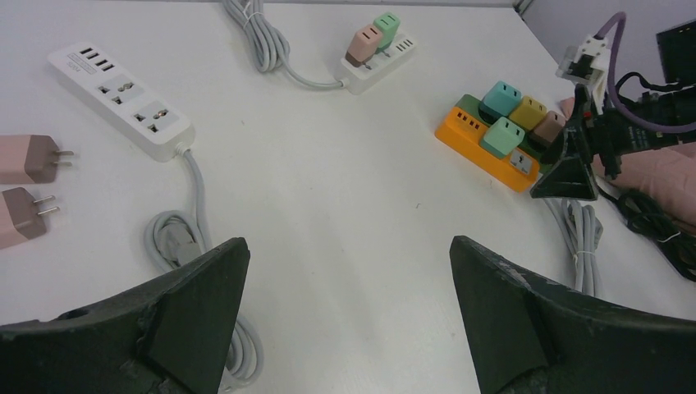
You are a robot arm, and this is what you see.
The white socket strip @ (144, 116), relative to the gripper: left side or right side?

My answer: left.

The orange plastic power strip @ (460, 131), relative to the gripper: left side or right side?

My answer: right.

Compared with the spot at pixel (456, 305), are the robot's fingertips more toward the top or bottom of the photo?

The robot's fingertips are closer to the top edge than the spot at pixel (456, 305).

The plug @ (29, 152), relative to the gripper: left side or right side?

My answer: left.

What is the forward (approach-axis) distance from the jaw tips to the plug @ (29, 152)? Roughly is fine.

The plug @ (29, 152): 16 cm.

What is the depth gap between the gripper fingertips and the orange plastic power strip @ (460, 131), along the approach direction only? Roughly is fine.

Around 31 cm to go.

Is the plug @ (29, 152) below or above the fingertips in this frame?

The plug @ (29, 152) appears above the fingertips in the frame.

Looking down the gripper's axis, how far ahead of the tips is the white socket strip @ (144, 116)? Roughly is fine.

About 22 cm.

